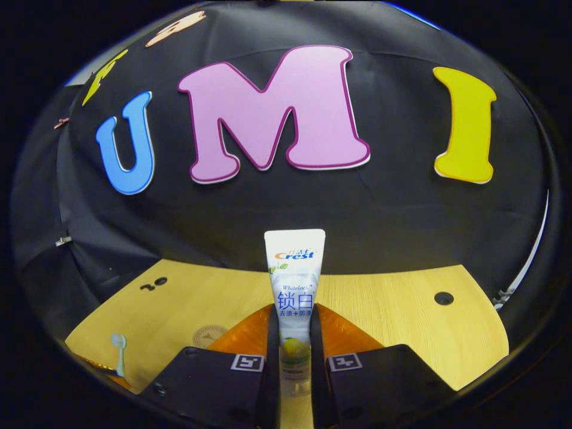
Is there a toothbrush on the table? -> Yes, a toothbrush is lying on the left side of the table.
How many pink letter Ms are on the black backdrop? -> Just one.
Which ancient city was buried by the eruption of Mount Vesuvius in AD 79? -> The Roman city of Pompeii was buried by the eruption.
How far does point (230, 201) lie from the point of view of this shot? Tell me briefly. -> 40.6 cm.
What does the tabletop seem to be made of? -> Light-coloured wood.
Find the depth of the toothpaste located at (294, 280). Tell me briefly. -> Around 11.8 cm.
